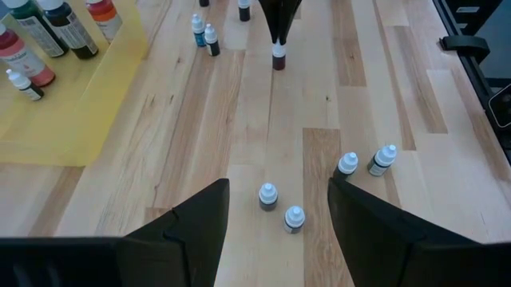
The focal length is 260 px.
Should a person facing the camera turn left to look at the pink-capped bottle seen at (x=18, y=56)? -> no
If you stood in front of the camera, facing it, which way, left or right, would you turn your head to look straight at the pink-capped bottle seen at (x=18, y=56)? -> right
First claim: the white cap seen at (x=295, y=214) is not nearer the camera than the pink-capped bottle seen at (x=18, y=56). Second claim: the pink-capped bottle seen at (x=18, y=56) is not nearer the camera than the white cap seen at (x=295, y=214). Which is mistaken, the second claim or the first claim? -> the first claim
